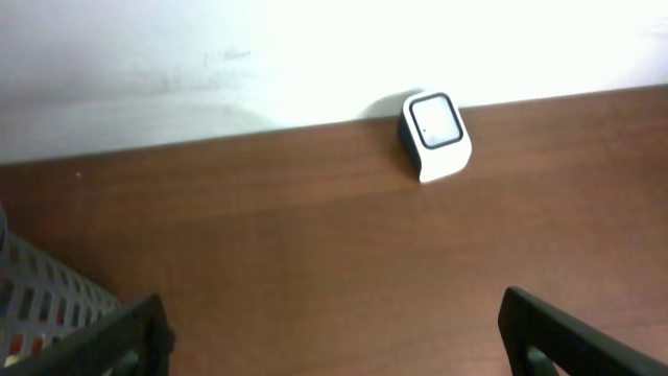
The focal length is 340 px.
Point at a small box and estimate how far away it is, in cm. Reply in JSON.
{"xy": [434, 139], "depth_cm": 53.0}
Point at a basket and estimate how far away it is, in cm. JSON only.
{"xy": [52, 301], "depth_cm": 30.4}
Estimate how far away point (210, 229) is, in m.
0.531
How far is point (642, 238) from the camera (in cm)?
53.0
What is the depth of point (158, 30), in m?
0.417
